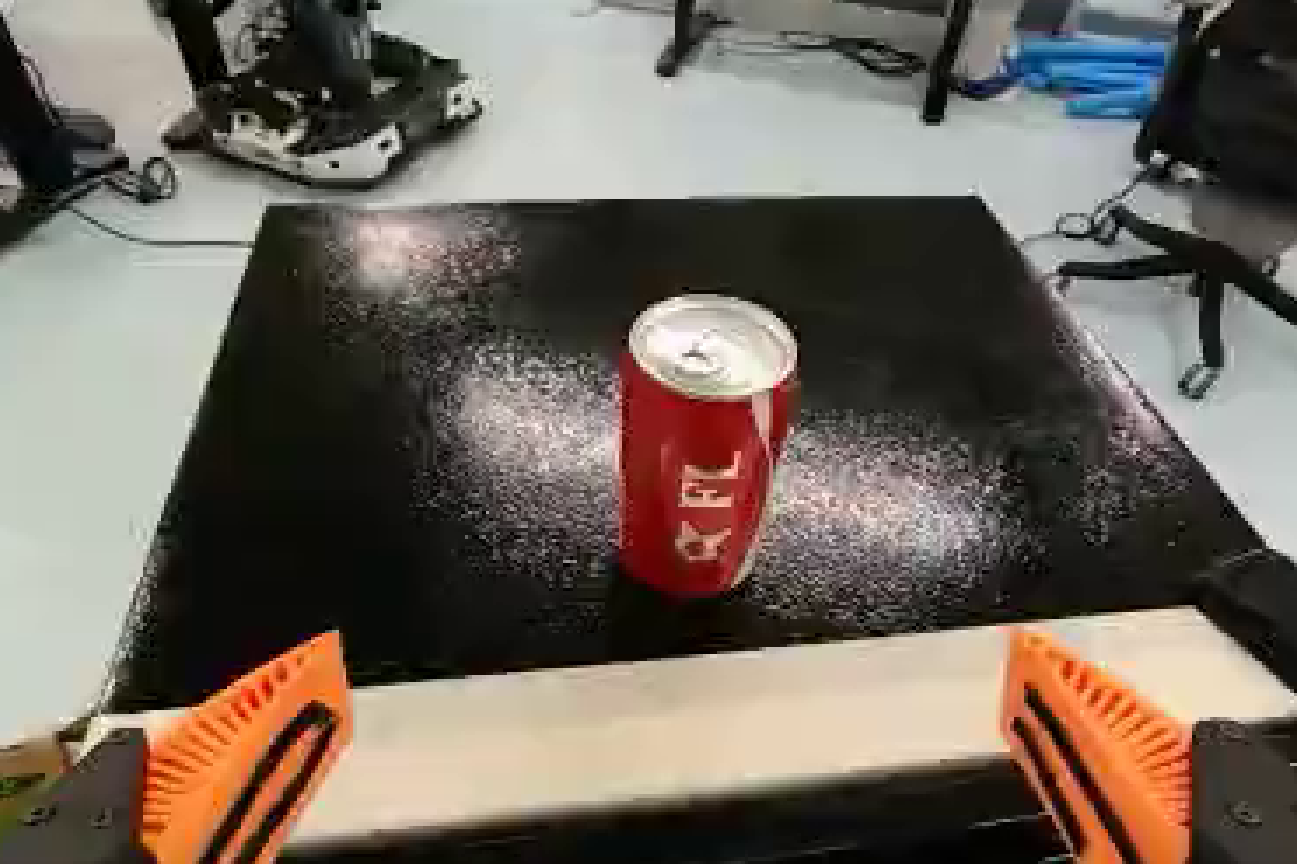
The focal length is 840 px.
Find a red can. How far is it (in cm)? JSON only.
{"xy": [700, 470], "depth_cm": 28.7}
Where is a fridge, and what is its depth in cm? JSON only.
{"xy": [914, 348], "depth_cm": 45.7}
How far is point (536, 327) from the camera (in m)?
0.450
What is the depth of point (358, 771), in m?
0.275
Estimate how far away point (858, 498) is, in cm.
37.8
